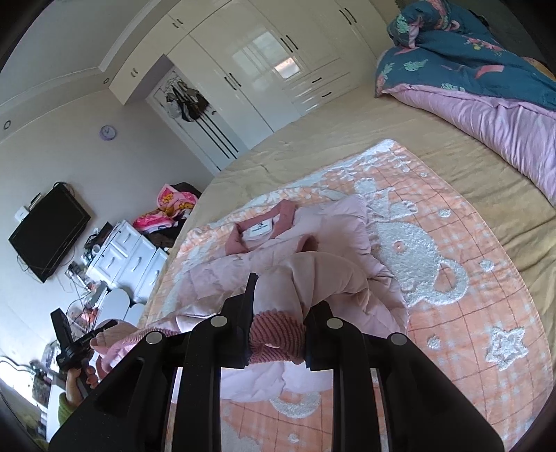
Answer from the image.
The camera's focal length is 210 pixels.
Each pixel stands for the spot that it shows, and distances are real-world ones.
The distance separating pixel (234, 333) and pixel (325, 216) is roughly thirty-six centimetres.
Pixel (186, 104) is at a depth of two hundred sixty centimetres.
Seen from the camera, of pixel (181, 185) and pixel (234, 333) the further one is pixel (181, 185).
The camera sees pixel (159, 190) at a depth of two hundred thirty-six centimetres.
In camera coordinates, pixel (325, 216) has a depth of forty-one centimetres.
